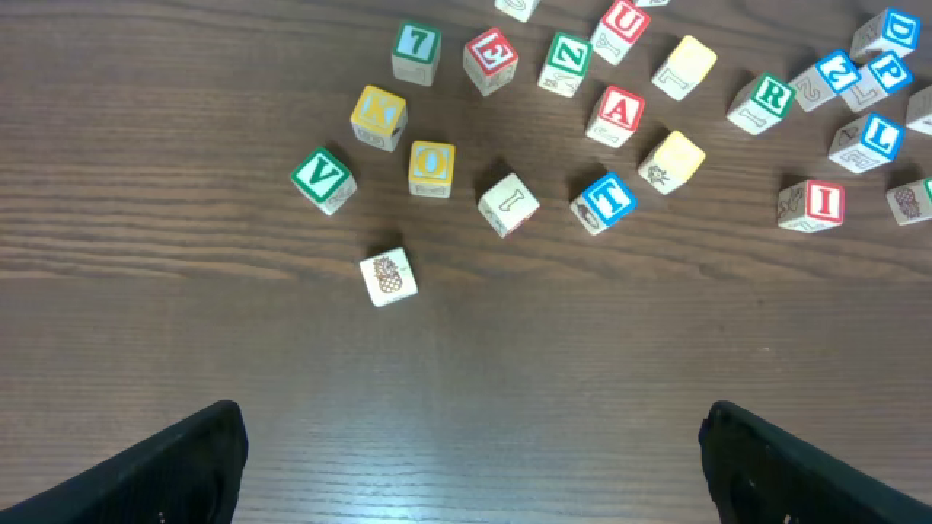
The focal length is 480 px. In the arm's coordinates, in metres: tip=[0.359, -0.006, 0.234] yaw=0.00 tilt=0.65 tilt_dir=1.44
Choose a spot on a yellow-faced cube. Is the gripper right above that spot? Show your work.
Yellow-faced cube: pixel (431, 153)
Going straight down, the gripper lands at: (431, 376)
Error right in the picture ≈ -0.005 m
Error up in the picture ≈ 0.150 m
Picture right, in the arm's axes = (cos(yaw), sin(yaw)) = (cos(0.00), sin(0.00)) = (1.000, 0.000)
Picture up, in the arm's axes = (-sin(yaw), cos(yaw)) = (0.000, 1.000)
Move = error right * picture right + error up * picture up = -0.005 * (1.000, 0.000) + 0.150 * (0.000, 1.000) = (-0.005, 0.150) m
Target = tip + move = (0.359, -0.006) + (-0.005, 0.150) = (0.354, 0.144) m
Distance to move = sqrt((-0.005)^2 + 0.150^2) = 0.150 m
Lined up (within 0.02 m)? 0.150 >= 0.02, so no
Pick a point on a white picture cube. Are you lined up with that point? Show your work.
White picture cube: pixel (868, 139)
Going straight down, the gripper lands at: (431, 376)
Error right in the picture ≈ 0.329 m
Error up in the picture ≈ 0.181 m
Picture right, in the arm's axes = (cos(yaw), sin(yaw)) = (cos(0.00), sin(0.00)) = (1.000, 0.000)
Picture up, in the arm's axes = (-sin(yaw), cos(yaw)) = (0.000, 1.000)
Move = error right * picture right + error up * picture up = 0.329 * (1.000, 0.000) + 0.181 * (0.000, 1.000) = (0.329, 0.181) m
Target = tip + move = (0.359, -0.006) + (0.329, 0.181) = (0.688, 0.175) m
Distance to move = sqrt(0.329^2 + 0.181^2) = 0.376 m
Lined up (within 0.02 m)? 0.376 >= 0.02, so no
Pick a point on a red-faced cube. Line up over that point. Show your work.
Red-faced cube: pixel (490, 56)
Going straight down, the gripper lands at: (431, 376)
Error right in the picture ≈ 0.035 m
Error up in the picture ≈ 0.228 m
Picture right, in the arm's axes = (cos(yaw), sin(yaw)) = (cos(0.00), sin(0.00)) = (1.000, 0.000)
Picture up, in the arm's axes = (-sin(yaw), cos(yaw)) = (0.000, 1.000)
Move = error right * picture right + error up * picture up = 0.035 * (1.000, 0.000) + 0.228 * (0.000, 1.000) = (0.035, 0.228) m
Target = tip + move = (0.359, -0.006) + (0.035, 0.228) = (0.394, 0.222) m
Distance to move = sqrt(0.035^2 + 0.228^2) = 0.231 m
Lined up already (within 0.02 m)? 0.231 >= 0.02, so no
